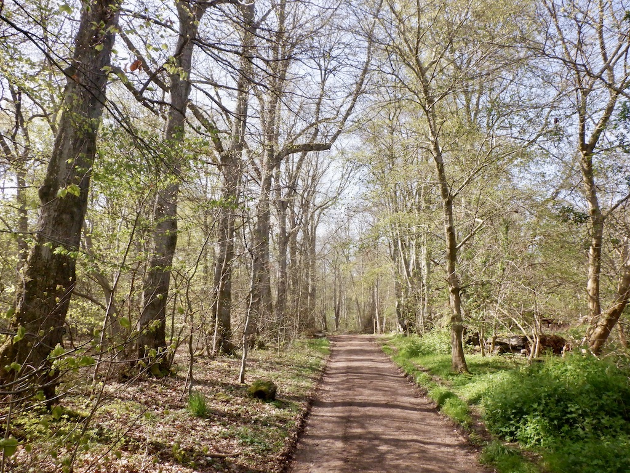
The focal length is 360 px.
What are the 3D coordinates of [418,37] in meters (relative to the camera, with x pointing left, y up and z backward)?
(-2.45, 4.74, -8.56)

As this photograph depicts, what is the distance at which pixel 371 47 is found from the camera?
31.3ft

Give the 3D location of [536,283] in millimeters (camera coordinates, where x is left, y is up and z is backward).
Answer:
(-6083, -1294, -9891)

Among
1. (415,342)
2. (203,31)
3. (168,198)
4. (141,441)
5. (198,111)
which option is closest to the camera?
(141,441)

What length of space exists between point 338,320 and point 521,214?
33.0 metres

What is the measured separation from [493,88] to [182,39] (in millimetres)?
7737

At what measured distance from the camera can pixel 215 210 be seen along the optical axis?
8.74m

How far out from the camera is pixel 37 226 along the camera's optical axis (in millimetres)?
5262

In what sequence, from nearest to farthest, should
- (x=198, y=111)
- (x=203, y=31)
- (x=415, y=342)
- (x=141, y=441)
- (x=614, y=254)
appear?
(x=141, y=441) < (x=203, y=31) < (x=614, y=254) < (x=198, y=111) < (x=415, y=342)

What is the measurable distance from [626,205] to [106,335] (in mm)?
10310

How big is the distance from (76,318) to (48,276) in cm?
613

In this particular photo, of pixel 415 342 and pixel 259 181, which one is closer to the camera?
pixel 259 181

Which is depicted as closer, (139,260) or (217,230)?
(139,260)

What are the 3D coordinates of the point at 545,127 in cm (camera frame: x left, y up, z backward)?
(-524, 247, -817)

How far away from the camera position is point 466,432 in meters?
6.06

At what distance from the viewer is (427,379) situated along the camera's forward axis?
9.39m

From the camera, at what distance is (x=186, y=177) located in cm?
616

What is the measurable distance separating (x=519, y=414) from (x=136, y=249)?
329 inches

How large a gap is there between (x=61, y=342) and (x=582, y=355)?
8999 mm

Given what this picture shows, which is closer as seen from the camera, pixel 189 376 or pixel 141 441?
pixel 141 441

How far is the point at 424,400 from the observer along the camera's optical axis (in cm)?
819

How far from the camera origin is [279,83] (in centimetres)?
721

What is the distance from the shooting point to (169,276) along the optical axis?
898 cm
